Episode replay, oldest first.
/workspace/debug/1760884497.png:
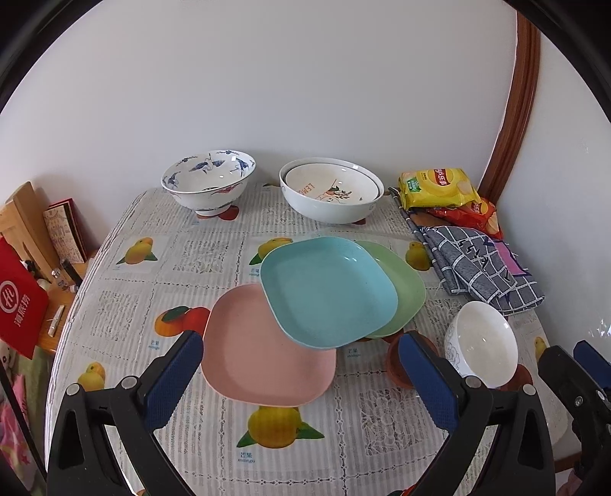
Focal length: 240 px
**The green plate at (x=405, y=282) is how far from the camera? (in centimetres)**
32.9 centimetres from the camera.

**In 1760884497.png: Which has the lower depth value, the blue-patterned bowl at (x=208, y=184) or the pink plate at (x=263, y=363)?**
the pink plate

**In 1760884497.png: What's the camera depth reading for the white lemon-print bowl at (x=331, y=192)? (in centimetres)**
The white lemon-print bowl at (x=331, y=192) sits about 48.0 centimetres away.

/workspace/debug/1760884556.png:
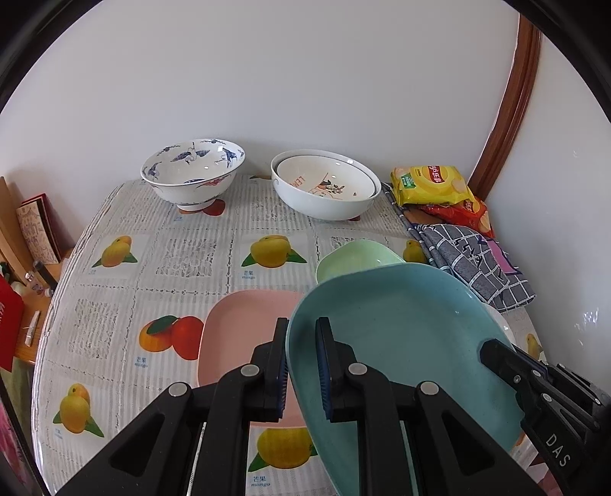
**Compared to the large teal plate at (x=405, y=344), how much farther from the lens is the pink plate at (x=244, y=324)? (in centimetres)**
About 10.3 centimetres.

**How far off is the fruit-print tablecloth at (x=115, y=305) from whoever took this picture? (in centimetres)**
The depth is 23.0 centimetres.

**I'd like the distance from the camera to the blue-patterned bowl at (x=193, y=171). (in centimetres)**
The depth is 40.3 centimetres.

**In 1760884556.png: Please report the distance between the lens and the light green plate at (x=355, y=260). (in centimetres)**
34.0 centimetres from the camera.

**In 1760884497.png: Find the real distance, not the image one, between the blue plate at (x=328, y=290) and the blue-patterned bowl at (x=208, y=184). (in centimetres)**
Close to 35.9 centimetres.

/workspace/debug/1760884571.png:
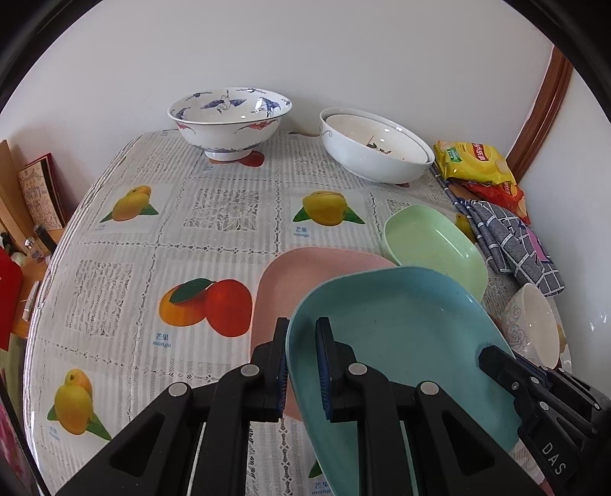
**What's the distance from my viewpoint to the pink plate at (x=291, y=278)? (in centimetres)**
Depth: 19.8 centimetres.

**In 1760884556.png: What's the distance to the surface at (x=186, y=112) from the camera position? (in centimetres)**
Approximately 35.1 centimetres.

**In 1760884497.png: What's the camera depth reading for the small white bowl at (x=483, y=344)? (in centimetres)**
24.9 centimetres from the camera.

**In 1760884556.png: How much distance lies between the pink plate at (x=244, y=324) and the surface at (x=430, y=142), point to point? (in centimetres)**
Roughly 59.7 centimetres.

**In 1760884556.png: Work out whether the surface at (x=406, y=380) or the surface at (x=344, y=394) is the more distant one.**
The surface at (x=406, y=380) is the farther one.

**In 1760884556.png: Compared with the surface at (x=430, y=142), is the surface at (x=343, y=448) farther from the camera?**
No

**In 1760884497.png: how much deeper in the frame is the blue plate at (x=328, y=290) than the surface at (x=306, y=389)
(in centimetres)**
Approximately 6.2 centimetres.

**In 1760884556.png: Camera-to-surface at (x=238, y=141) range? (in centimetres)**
42.4 centimetres from the camera.

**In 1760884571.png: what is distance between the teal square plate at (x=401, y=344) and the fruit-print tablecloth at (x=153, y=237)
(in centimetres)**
approx 25.2 centimetres

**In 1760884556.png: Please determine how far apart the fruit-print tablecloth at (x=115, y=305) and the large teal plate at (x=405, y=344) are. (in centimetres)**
Just about 32.3 centimetres.

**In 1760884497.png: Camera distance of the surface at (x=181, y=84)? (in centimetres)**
Roughly 33.5 centimetres.

